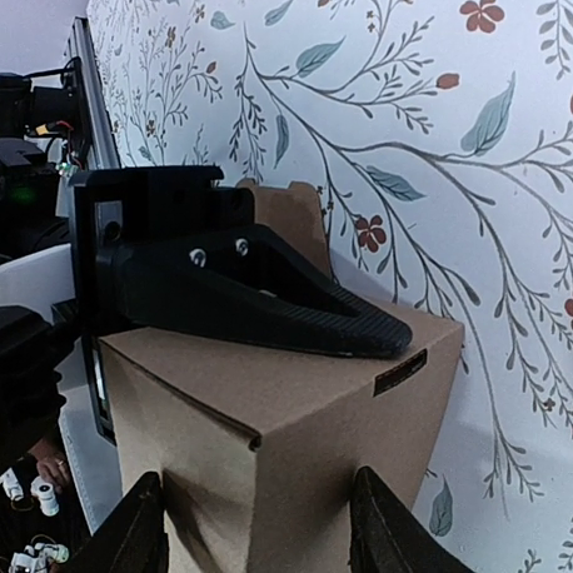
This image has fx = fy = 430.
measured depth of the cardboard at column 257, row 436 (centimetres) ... 7
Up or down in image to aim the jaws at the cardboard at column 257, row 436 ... up
